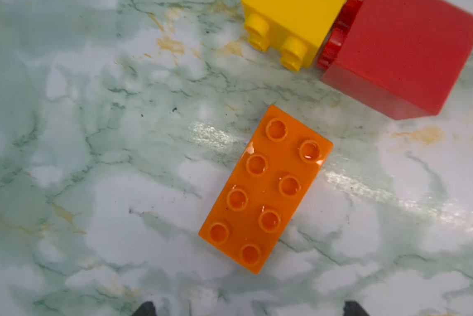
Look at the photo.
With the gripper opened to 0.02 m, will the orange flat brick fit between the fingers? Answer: no
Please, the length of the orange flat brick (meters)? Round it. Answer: 0.06 m
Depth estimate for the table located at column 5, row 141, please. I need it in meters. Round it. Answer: 0.14 m
